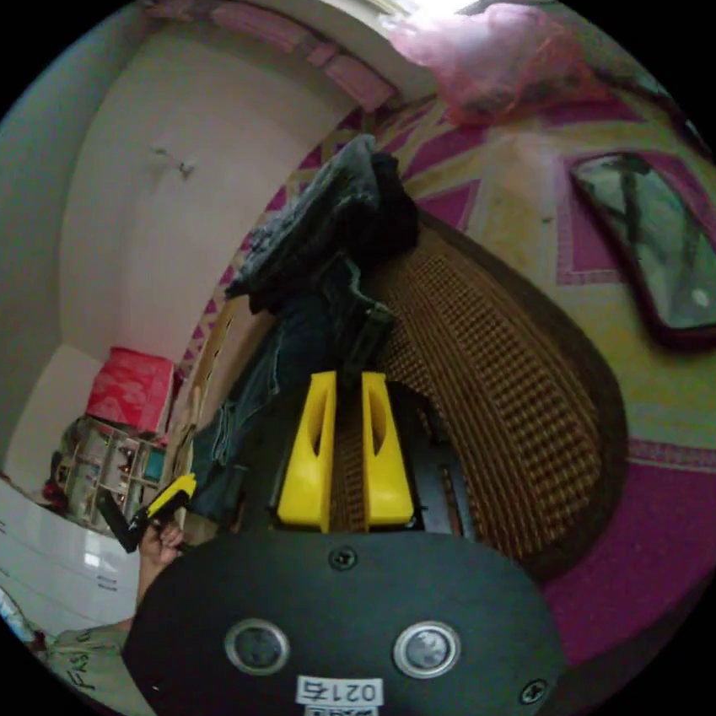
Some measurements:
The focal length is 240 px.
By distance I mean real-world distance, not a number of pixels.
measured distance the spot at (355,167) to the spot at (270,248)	0.181 meters
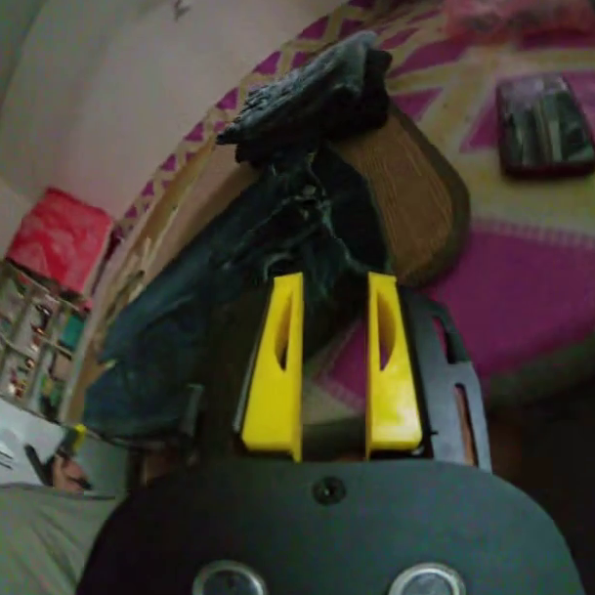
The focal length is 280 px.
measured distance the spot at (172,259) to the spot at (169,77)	1.813 meters
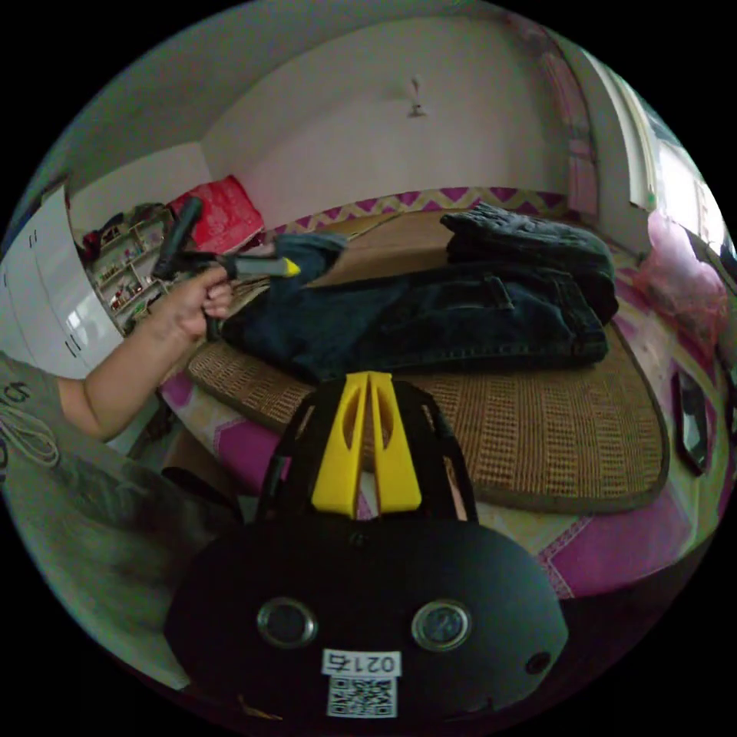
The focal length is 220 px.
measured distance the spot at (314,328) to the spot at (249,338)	0.173 meters
